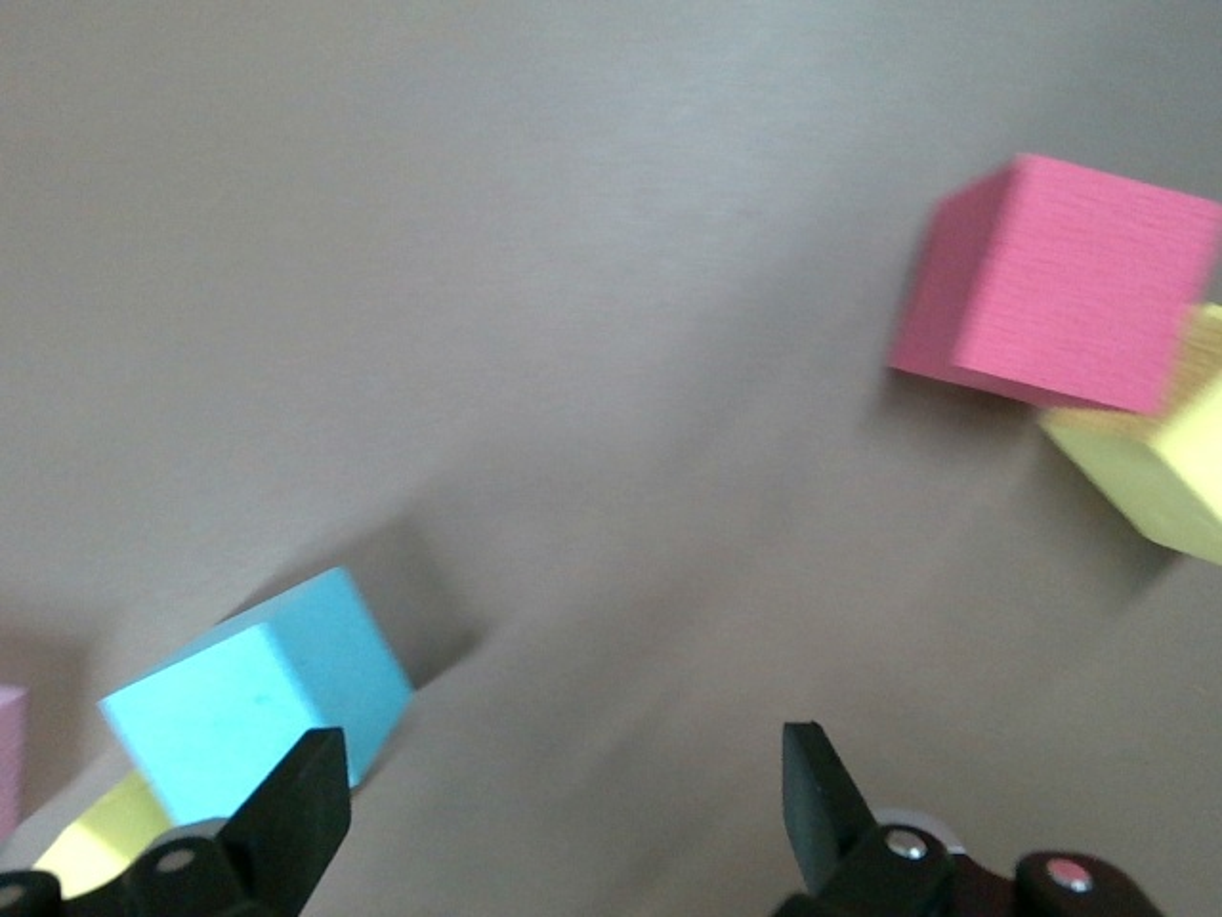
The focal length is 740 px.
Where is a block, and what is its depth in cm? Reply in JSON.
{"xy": [1062, 276], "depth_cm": 20.4}
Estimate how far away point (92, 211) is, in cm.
26.3
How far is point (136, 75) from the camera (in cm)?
25.6
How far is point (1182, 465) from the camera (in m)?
0.21
